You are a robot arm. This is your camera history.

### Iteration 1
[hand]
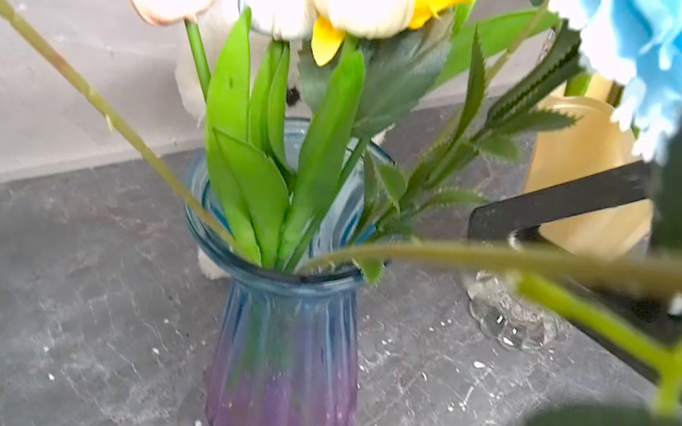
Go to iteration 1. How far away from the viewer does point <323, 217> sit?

~24.5 centimeters

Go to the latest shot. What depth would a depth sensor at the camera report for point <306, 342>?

~25.8 centimeters


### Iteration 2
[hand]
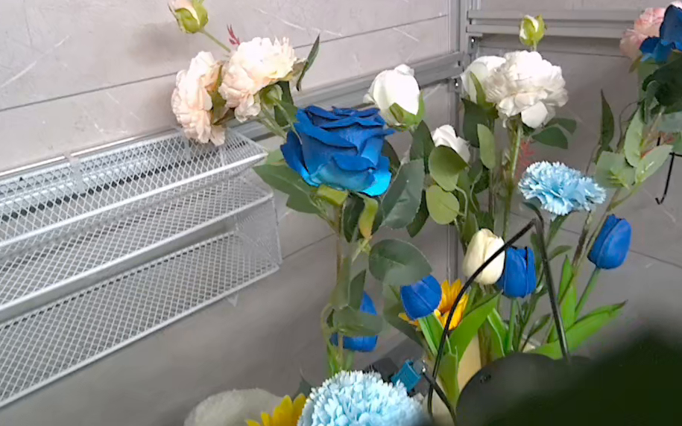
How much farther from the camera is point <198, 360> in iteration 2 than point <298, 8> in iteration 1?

46.6 centimeters

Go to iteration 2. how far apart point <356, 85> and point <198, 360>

~40.2 centimeters

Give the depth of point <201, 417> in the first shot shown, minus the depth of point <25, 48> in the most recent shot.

-9.3 centimeters

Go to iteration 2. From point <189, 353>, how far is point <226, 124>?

~30.9 centimeters

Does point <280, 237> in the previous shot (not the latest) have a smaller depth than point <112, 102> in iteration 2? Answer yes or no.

Yes

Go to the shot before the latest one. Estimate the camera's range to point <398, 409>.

~39.1 centimeters

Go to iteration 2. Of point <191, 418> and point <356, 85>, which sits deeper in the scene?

Point <356, 85>

